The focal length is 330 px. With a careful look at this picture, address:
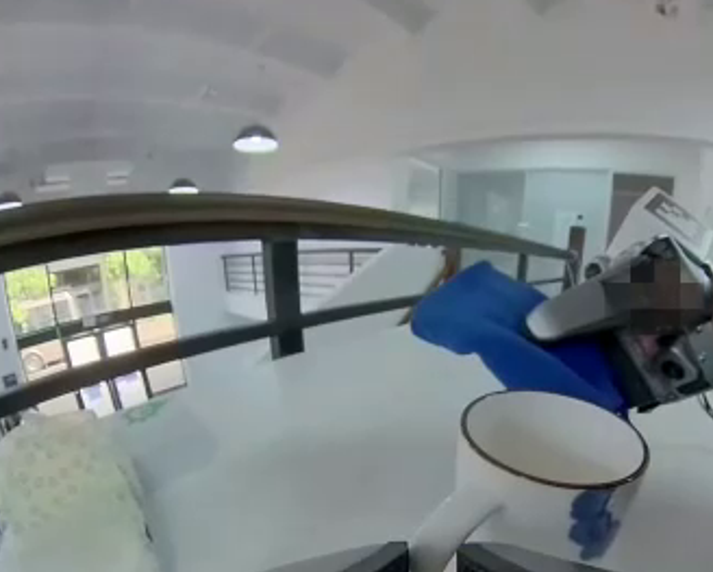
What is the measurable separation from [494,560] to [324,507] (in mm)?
151

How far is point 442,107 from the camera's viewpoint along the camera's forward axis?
3632 mm

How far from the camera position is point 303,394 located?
0.376 meters

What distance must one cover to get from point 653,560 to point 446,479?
15.8 cm

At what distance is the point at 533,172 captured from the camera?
4335mm

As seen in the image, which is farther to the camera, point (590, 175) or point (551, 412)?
point (590, 175)

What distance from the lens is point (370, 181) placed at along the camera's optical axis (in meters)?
4.494

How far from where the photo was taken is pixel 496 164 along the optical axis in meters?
4.508

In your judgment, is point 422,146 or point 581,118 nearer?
point 581,118

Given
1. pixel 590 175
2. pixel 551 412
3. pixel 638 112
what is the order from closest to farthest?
pixel 551 412, pixel 638 112, pixel 590 175

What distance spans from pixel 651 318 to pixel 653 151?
4.431 metres

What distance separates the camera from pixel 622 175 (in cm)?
356.0

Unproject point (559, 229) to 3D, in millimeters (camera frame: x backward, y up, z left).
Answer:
(-4178, 934, -2751)

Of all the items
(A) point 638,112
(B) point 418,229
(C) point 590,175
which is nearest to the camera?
(B) point 418,229

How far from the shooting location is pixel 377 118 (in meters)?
4.206

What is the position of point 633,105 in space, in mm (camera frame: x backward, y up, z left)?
(-2353, 1855, -2329)

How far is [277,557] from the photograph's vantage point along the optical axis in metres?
0.145

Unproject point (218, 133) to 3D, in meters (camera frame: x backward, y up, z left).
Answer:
(-5.499, 2.529, 2.263)

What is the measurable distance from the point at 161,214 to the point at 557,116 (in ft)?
11.648

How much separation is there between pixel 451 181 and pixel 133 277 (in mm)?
5397

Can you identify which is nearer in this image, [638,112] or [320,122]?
[638,112]

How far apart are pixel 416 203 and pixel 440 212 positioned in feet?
1.552

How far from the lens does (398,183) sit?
460.4 centimetres
